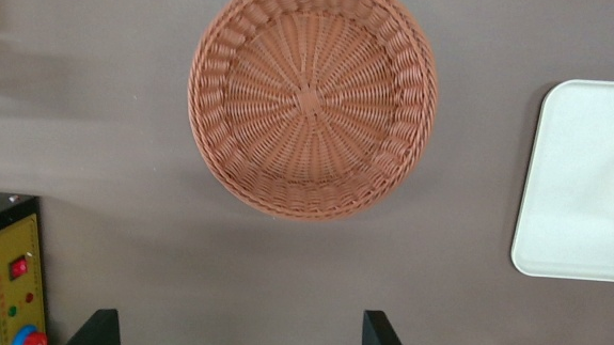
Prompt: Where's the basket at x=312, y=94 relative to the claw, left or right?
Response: right

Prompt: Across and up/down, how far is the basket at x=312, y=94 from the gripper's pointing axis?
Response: 2.4 inches right / 4.1 inches up

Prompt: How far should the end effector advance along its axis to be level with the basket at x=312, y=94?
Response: 15.2 inches

